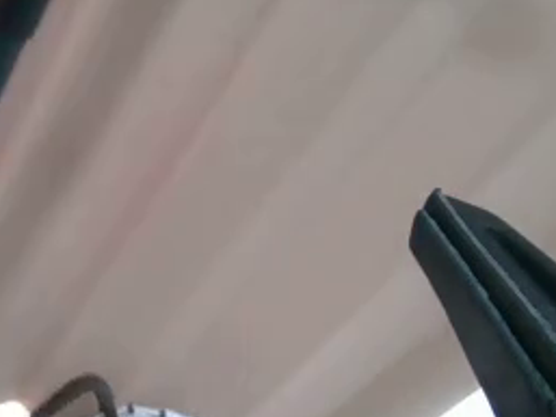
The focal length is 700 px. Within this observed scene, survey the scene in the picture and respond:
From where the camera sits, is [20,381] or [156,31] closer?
[156,31]

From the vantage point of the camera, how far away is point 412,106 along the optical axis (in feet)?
2.378

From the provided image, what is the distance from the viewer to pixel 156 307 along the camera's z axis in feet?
2.805

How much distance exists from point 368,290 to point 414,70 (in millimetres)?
285

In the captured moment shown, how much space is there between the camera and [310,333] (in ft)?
2.996

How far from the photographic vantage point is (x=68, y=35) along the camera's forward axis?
1.989 ft

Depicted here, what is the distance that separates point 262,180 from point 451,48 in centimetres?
21.1

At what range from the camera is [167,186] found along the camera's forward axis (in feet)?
2.414

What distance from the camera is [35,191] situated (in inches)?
28.09

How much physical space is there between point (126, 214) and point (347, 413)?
0.468 metres

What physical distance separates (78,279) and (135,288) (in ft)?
0.223

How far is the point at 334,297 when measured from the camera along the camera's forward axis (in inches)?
34.60

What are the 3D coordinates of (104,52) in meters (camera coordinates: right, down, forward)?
(-0.154, -0.140, 0.623)

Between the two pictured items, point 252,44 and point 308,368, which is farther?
point 308,368

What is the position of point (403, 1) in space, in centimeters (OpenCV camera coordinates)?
(10.3, -17.7, 65.6)

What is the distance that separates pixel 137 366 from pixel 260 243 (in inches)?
10.42

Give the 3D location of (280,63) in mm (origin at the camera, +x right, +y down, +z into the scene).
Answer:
(-1, -131, 669)

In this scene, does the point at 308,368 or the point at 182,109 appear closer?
the point at 182,109

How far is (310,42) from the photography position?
66.1cm

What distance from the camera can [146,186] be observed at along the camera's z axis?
73.1cm

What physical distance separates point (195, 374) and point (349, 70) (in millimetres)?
466
